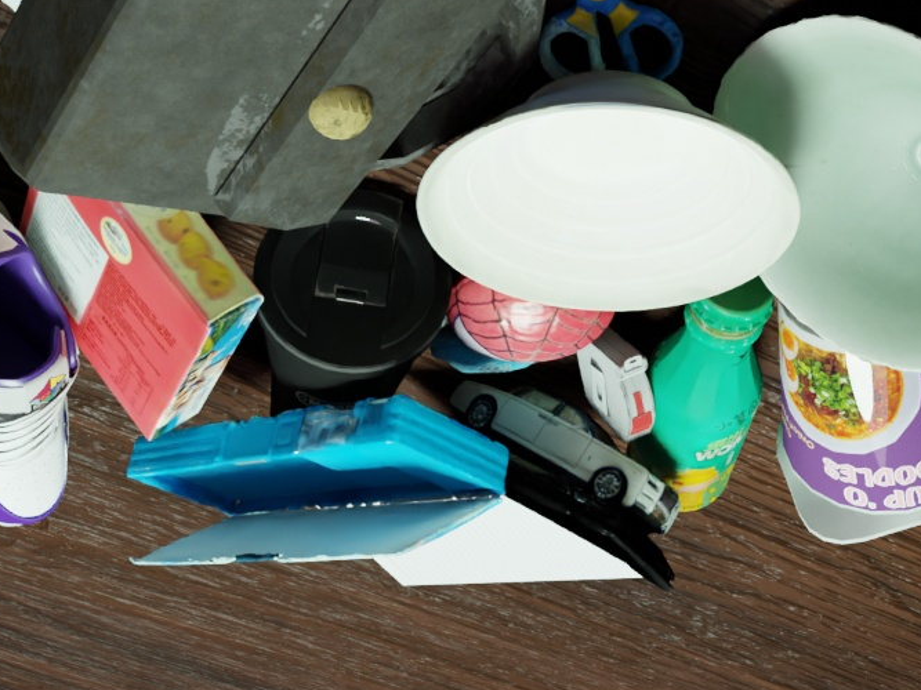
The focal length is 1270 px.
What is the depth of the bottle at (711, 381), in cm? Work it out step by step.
Opposite edges: (751, 280), (693, 511)
Physical size ≈ 14.0 cm
Apparent size = sqrt((751 - 693)^2 + (511 - 280)^2) = 238 px
Depth = focal length * physical size / apparent size = 1270 * 14.0 / 238 = 74.7 cm
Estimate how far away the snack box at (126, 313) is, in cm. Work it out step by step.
Opposite edges: (32, 189), (196, 414)
Physical size ≈ 15.3 cm
Apparent size = sqrt((196 - 32)^2 + (414 - 189)^2) = 278 px
Depth = focal length * physical size / apparent size = 1270 * 15.3 / 278 = 69.9 cm
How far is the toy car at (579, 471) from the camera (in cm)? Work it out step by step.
Opposite edges: (451, 395), (670, 529)
Physical size ≈ 16.0 cm
Apparent size = sqrt((670 - 451)^2 + (529 - 395)^2) = 257 px
Depth = focal length * physical size / apparent size = 1270 * 16.0 / 257 = 79.1 cm
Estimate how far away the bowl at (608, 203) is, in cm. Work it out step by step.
Opposite edges: (417, 191), (799, 220)
Physical size ≈ 18.2 cm
Apparent size = sqrt((799 - 417)^2 + (220 - 191)^2) = 383 px
Depth = focal length * physical size / apparent size = 1270 * 18.2 / 383 = 60.3 cm
